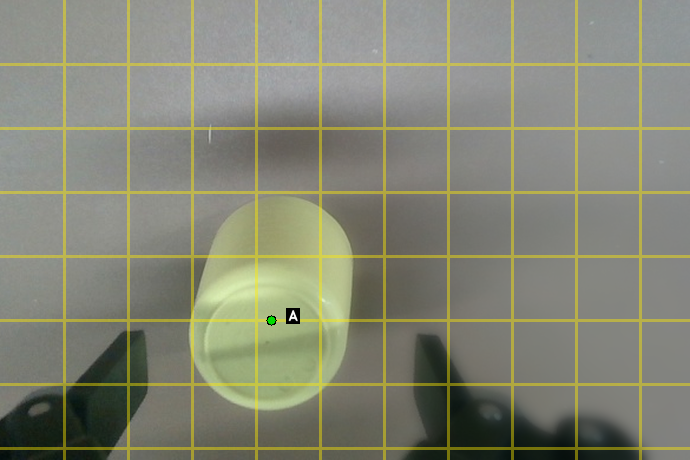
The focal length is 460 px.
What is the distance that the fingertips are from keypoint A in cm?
1.5 cm
